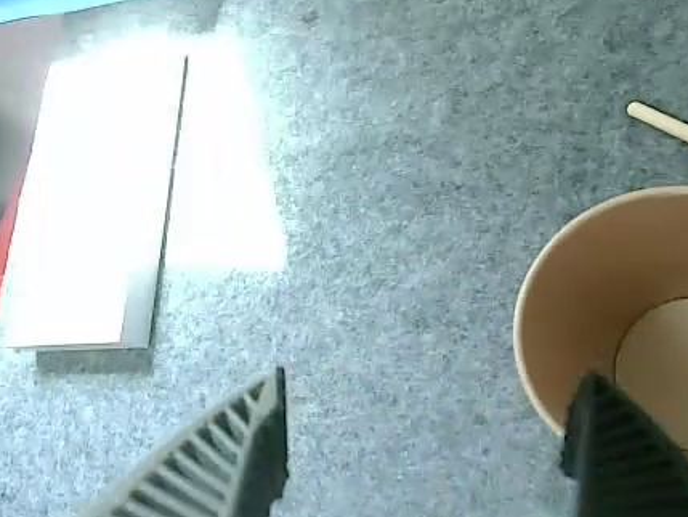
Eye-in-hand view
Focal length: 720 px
Am I right that point (523, 498) is closer to the camera than the flat white box at (97, 199), or not? Return a boolean. True
Okay, the upright cup at (685, 329) versus point (276, 301): which one's closer to the camera? Tell me briefly. The nearer one is the upright cup at (685, 329).
How much is the distance from the upright cup at (685, 329) to the flat white box at (97, 199)? Measure in centimetres. Tell me briefly. It comes to 31.8 centimetres.
At what distance from the camera does point (608, 87) appear? Measure in centimetres. Tell me briefly. Looks like 29.8 centimetres.
What distance is there between point (252, 48) and point (231, 469)? Measure in centimetres. Tell me briefly. Just about 35.0 centimetres.
